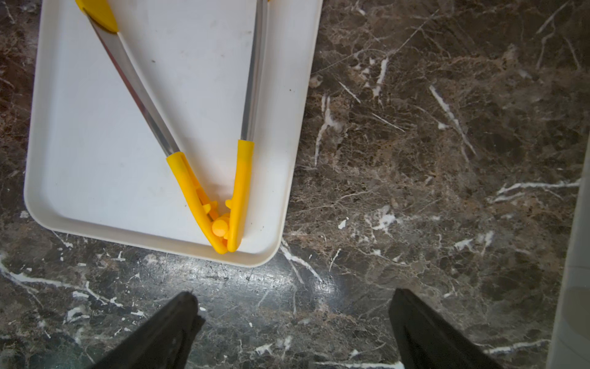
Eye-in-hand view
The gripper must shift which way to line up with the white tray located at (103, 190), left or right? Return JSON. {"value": "left"}
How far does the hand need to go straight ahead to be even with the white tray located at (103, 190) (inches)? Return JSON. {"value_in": 5.2}
